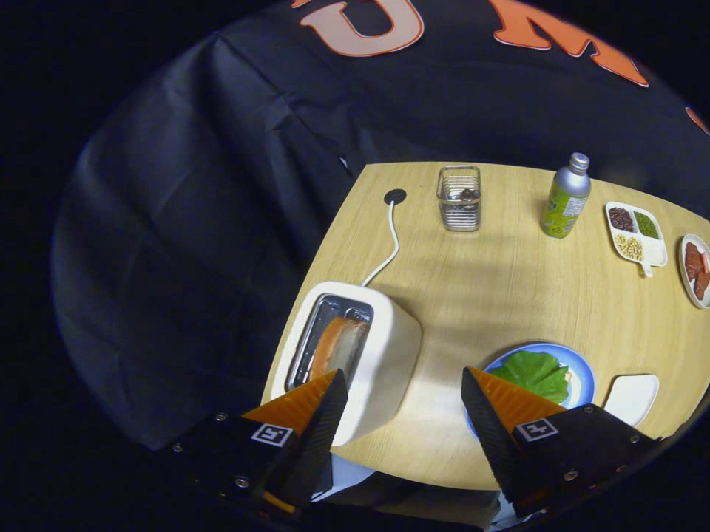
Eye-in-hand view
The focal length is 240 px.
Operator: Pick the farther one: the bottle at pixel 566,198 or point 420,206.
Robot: Point 420,206
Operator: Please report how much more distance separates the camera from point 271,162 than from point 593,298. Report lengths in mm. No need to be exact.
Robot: 504 mm
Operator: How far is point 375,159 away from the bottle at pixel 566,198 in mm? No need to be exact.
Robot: 803 mm
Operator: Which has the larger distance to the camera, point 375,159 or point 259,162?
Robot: Point 375,159
